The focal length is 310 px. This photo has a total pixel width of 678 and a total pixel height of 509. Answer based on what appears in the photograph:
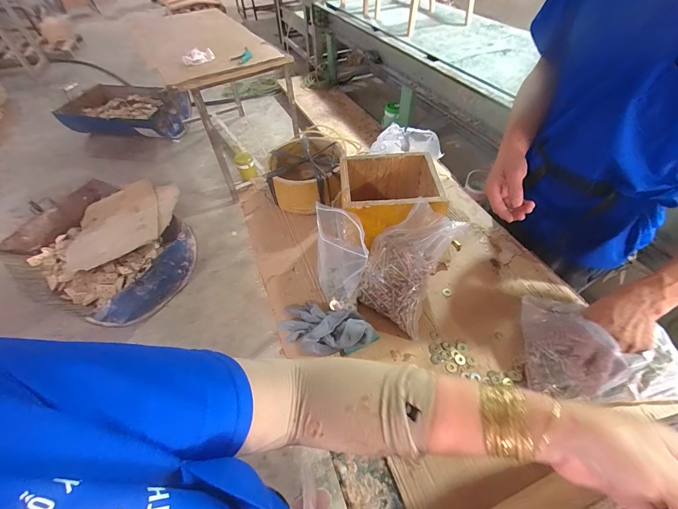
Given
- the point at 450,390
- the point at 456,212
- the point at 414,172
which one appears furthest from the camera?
the point at 456,212

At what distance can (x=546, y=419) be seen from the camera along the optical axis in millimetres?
224

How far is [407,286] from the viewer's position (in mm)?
597

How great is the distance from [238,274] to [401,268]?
1.406 meters

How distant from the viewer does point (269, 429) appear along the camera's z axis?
0.251m

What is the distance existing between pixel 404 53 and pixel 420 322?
2.247 m

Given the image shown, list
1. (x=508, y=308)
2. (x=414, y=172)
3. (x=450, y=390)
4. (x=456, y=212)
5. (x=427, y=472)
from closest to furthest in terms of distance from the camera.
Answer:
(x=450, y=390), (x=427, y=472), (x=508, y=308), (x=414, y=172), (x=456, y=212)

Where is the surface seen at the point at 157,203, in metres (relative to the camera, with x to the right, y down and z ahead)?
(-1.161, -0.329, 1.977)

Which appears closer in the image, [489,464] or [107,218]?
[489,464]

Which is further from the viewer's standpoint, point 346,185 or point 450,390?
point 346,185

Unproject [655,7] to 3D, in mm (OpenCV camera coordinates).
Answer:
(457, -356, 446)

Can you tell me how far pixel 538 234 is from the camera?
72.6 cm

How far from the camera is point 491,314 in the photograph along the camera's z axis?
64.5 cm

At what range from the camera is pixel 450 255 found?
719 mm

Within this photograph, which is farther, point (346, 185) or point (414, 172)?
point (414, 172)

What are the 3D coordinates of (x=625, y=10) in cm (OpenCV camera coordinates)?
(45.4, -38.6, 48.9)

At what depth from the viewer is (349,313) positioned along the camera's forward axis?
1.975 ft

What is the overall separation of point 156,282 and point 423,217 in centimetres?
152.7

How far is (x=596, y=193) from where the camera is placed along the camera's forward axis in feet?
1.913

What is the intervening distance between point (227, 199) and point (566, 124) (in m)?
2.131

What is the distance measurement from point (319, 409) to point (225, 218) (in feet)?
6.694

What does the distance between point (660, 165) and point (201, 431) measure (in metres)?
0.753

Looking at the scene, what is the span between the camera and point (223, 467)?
0.659 feet
